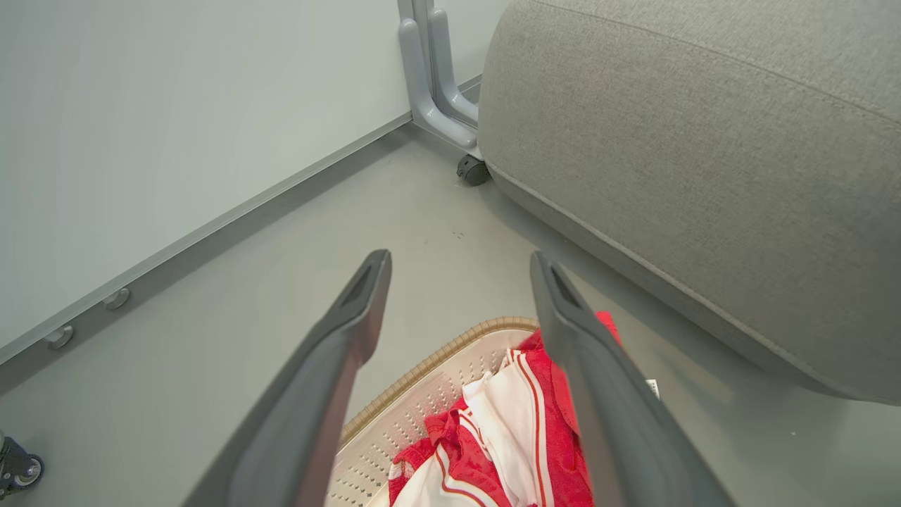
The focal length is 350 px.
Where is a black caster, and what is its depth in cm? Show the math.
Pixel: (474, 174)
Endpoints: (460, 160), (486, 181)
Span in pixels = sqrt((486 - 460)**2 + (181 - 160)**2) = 33 px
Physical span ~ 6.3 cm
Distance from the camera = focal length * physical span / span in pixels = 350 * 6.3 / 33 = 66.8 cm
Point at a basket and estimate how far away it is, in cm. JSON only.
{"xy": [386, 427], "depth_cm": 30.3}
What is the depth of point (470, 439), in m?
0.31
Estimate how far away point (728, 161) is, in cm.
27.3
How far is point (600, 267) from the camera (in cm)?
52.6
